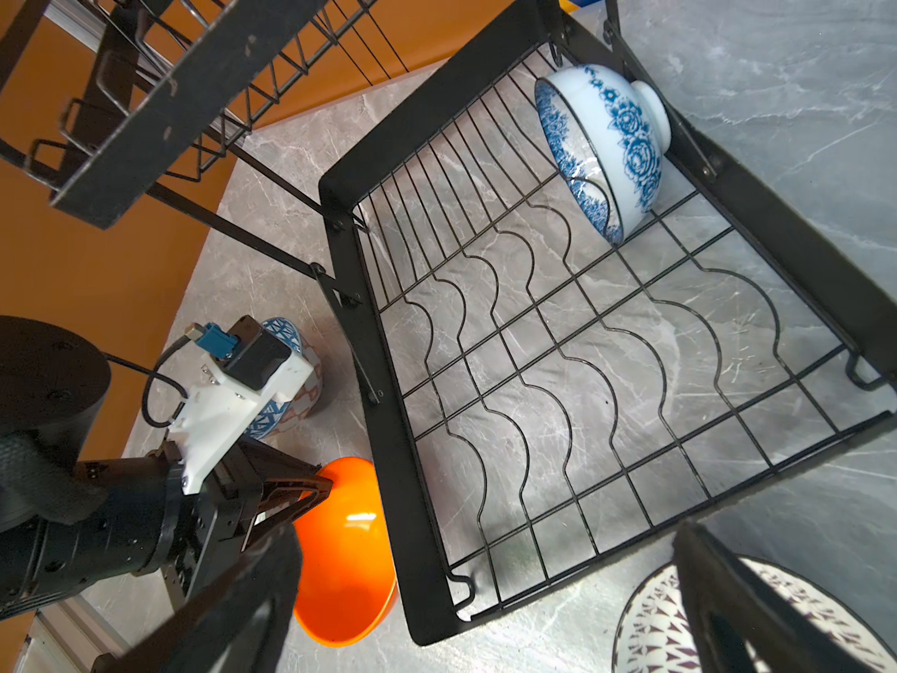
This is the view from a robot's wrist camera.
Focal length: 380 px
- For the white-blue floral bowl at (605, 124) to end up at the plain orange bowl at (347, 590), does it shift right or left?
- left
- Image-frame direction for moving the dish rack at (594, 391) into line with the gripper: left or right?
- left
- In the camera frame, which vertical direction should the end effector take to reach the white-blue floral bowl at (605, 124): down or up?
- up
